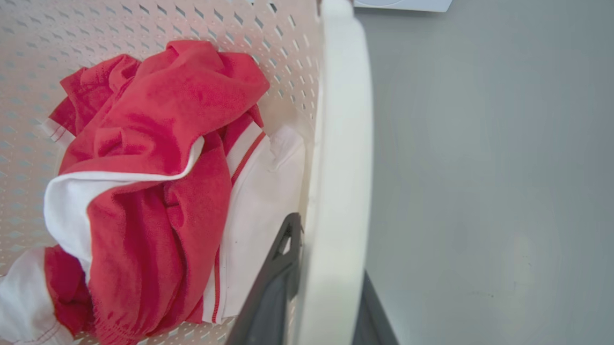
[INFO] the spot at pixel 386,149 camera range: 0.207m
[INFO] lens-to-spot at pixel 466,211 distance: 0.195m
[INFO] the spot at pixel 414,125 depth (from camera): 0.202m
[INFO] distance from camera to the spot at pixel 396,97: 0.204m
